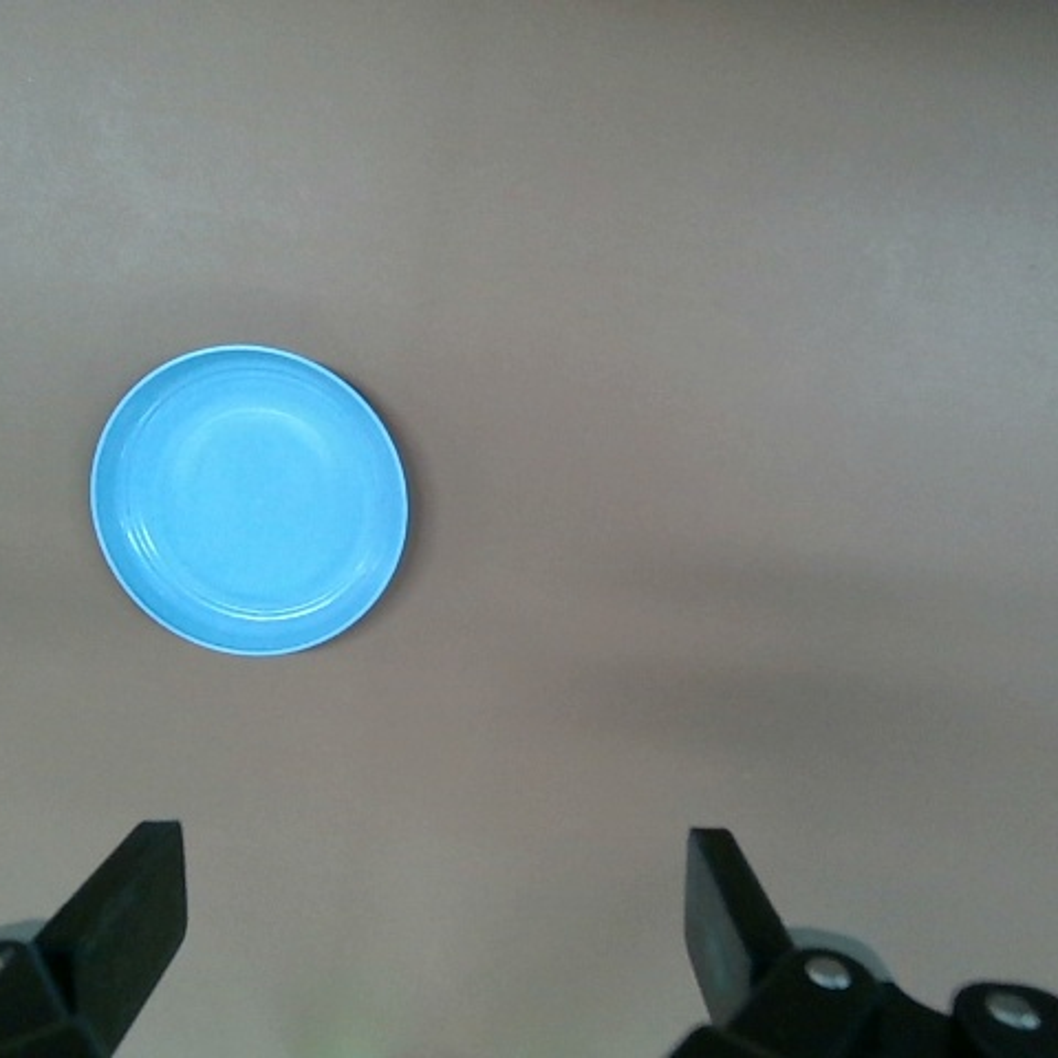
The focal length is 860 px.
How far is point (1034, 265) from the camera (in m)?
0.533
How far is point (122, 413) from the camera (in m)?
0.521
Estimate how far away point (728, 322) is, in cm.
53.8
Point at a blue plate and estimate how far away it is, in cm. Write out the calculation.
Pixel: (245, 472)
Edge pixels: (91, 500), (406, 500)
Size in the image = 406 − 91 = 315 px
Actual size ≈ 19.8 cm
Distance from the camera = focal length × actual size ÷ size in the image = 860 × 19.8 ÷ 315 = 54.1 cm
